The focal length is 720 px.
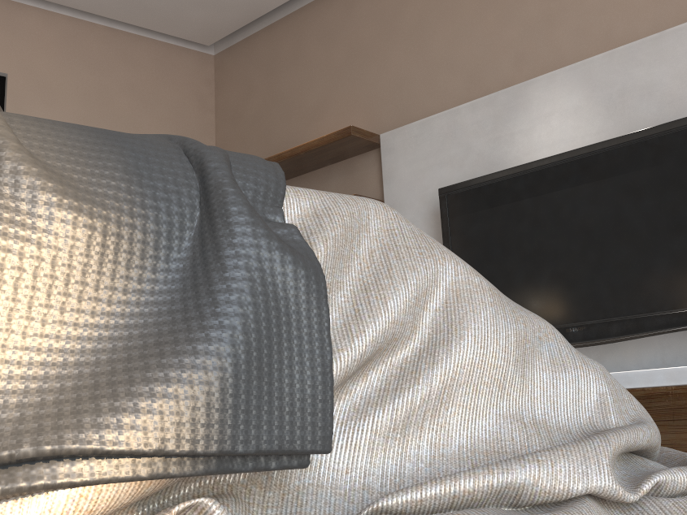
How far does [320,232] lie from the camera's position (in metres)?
0.59

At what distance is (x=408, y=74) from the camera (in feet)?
11.0

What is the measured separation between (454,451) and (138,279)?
0.27 metres

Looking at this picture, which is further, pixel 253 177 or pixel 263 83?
pixel 263 83

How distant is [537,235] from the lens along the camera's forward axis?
2589 millimetres

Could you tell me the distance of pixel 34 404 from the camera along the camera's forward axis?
40cm

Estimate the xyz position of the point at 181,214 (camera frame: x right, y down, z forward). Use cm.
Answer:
(-11, -3, 51)

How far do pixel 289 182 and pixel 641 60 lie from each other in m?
1.98

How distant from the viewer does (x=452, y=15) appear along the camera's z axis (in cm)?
321

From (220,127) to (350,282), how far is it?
3.94 metres

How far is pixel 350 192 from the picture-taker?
3559 mm

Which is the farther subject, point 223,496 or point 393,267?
point 393,267

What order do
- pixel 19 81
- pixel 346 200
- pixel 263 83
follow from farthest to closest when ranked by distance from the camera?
pixel 263 83 > pixel 19 81 > pixel 346 200

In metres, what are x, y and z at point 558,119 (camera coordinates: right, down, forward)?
(0.85, -0.55, 2.72)

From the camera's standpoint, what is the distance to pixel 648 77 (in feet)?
8.12

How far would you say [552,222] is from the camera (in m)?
2.55

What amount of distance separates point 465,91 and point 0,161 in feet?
9.36

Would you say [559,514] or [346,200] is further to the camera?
[346,200]

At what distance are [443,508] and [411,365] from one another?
0.12 meters

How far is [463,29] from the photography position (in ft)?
10.4

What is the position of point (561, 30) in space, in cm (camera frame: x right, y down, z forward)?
(88, -93, 280)

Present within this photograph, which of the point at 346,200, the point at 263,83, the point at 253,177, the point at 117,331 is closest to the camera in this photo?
the point at 117,331

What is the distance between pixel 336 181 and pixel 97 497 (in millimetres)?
3285
